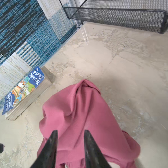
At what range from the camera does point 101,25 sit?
0.427 meters

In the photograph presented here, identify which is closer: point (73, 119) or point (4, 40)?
point (73, 119)

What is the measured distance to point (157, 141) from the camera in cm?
19.9

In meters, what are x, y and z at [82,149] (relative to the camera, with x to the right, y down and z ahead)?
(-0.004, 0.101, 0.160)

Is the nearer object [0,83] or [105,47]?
[105,47]

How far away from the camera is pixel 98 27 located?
431 millimetres

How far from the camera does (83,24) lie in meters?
0.482

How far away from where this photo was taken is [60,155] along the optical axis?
6.52 inches

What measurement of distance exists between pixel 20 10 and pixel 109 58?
38.4 centimetres

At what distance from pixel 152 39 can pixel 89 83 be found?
25.7 centimetres

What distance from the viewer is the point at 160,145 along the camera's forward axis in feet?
0.642

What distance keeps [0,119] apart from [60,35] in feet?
1.564

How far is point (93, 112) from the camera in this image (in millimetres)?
166

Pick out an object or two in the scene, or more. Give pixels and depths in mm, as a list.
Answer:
- fabric (80,113): 157 mm
- blue book (25,90): 338 mm

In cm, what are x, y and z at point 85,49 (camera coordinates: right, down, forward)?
(0.4, -13.0, 38.7)

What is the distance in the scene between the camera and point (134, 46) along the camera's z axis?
0.321m

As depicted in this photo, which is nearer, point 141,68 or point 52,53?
point 141,68

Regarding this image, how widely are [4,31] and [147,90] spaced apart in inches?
20.14
